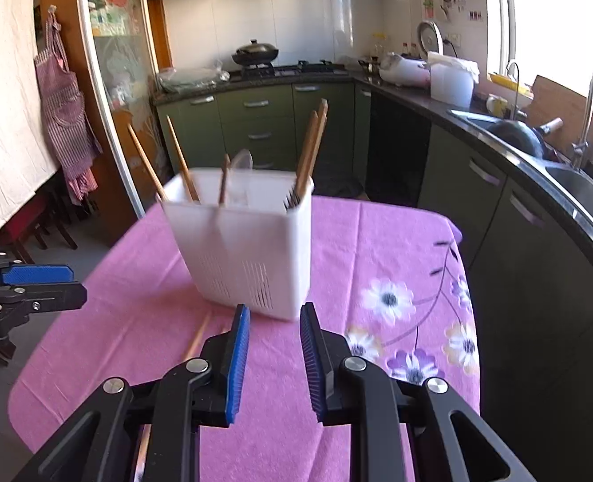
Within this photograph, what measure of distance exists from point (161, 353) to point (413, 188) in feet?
3.643

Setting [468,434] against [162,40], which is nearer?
[468,434]

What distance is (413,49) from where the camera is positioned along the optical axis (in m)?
1.375

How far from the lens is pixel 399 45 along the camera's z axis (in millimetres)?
1520

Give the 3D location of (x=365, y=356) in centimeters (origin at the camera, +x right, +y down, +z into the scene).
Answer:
(7.7, 12.5, 27.4)

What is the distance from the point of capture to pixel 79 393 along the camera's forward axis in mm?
218

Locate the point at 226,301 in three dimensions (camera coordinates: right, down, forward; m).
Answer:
(-0.086, 0.074, 0.323)

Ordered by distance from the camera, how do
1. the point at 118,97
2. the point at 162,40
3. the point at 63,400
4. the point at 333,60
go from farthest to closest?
the point at 333,60 → the point at 162,40 → the point at 118,97 → the point at 63,400

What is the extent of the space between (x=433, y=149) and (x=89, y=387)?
1106mm

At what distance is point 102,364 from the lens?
25.5 centimetres

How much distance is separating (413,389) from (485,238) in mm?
773

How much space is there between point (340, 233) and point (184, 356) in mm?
293

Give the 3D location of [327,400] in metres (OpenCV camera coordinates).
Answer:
(0.010, 0.045, 0.068)

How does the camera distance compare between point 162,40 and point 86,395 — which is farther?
point 162,40

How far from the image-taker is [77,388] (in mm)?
222

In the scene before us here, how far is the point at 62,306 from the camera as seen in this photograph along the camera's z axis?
12.1 cm

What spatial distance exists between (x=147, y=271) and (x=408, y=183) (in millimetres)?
1087

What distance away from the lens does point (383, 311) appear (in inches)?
12.56

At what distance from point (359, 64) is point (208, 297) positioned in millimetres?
1968

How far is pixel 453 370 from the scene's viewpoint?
0.247m

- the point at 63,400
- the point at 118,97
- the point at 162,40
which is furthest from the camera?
the point at 162,40

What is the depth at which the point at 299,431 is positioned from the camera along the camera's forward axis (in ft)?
0.705

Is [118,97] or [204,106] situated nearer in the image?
[118,97]
